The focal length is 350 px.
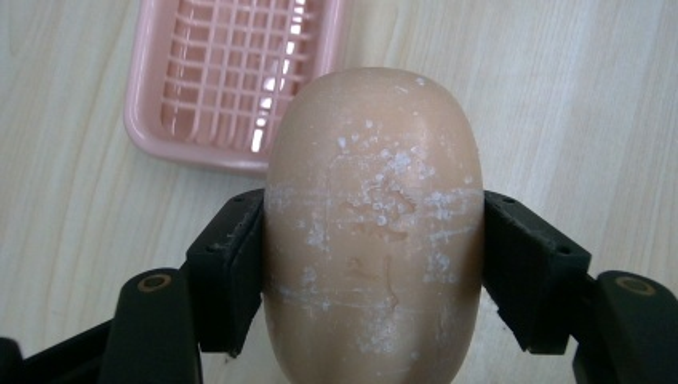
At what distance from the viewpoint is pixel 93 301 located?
0.578 ft

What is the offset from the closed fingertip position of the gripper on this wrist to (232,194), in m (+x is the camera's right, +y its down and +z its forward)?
(-0.063, -0.005, 0.062)

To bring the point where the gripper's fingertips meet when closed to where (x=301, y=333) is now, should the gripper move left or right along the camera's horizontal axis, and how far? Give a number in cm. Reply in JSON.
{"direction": "left", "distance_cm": 1.9}

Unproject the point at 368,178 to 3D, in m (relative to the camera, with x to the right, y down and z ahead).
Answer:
(0.007, -0.003, 0.073)

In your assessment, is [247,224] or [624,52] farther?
[624,52]

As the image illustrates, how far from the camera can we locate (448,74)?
17.1cm

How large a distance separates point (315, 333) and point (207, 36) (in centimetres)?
14.6

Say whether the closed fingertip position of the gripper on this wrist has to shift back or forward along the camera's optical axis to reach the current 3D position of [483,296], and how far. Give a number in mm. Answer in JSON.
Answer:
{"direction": "forward", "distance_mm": 55}

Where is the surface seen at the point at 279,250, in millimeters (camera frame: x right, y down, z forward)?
(-13, 14, 79)

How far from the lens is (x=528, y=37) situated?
0.170 metres

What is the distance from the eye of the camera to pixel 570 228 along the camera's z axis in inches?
6.52

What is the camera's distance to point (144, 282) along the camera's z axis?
66 mm

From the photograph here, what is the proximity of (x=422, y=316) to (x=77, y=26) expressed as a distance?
222 mm

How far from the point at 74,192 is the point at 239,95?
4.10 inches

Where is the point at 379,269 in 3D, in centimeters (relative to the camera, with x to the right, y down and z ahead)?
(0.9, 1.6, 7.3)

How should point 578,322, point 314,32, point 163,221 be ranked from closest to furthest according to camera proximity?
point 578,322 < point 314,32 < point 163,221

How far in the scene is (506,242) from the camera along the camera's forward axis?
0.080m

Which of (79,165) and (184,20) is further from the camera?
(79,165)

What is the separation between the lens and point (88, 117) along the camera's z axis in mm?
180

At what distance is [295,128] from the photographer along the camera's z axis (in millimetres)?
81

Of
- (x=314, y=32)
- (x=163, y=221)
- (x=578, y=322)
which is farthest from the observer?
(x=163, y=221)

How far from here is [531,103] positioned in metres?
0.169

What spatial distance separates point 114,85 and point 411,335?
0.191 meters

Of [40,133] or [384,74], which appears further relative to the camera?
[40,133]

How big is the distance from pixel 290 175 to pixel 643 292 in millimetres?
71

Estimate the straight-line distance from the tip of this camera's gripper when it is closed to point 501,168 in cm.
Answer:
9.1

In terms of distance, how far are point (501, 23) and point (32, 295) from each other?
10.89 inches
